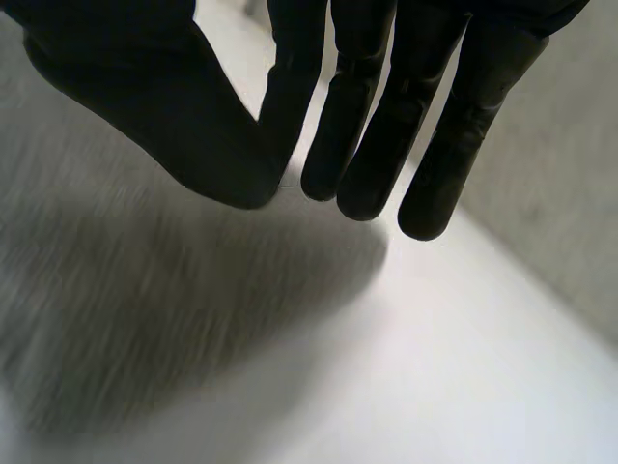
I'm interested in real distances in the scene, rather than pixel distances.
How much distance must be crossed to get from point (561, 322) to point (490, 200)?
0.686 ft

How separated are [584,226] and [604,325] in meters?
0.14

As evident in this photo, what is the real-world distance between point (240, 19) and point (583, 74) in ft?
2.12

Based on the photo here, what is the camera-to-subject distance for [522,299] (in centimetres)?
51.4

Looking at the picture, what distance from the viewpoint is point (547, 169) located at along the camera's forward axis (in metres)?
0.57

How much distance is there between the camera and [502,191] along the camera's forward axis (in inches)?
24.05

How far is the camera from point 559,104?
557mm

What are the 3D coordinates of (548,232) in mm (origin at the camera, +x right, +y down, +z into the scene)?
(371, 5, 575)

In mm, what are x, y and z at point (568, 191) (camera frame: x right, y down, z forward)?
(388, -55, 557)

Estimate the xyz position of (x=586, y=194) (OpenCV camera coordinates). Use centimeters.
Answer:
(40.6, -4.9, 54.4)

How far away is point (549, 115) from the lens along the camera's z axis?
564 millimetres

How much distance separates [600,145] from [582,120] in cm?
4.3

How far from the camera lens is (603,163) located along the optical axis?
531mm

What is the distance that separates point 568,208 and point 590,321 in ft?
0.55

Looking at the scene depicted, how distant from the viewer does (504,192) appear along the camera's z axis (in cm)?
60.9

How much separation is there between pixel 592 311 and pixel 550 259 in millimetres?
90

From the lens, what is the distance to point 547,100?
22.26 inches

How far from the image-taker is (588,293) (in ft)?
1.81
